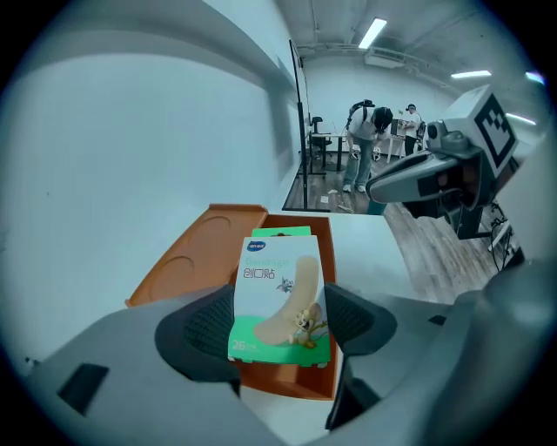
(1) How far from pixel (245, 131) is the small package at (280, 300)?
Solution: 40.6 inches
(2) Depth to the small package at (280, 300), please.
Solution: 3.5 inches
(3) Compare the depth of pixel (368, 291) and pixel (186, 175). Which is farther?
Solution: pixel (186, 175)
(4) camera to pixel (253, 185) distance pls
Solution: 39.3 inches
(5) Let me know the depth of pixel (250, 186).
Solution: 37.4 inches
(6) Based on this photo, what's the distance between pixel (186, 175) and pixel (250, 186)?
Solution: 21.2 inches
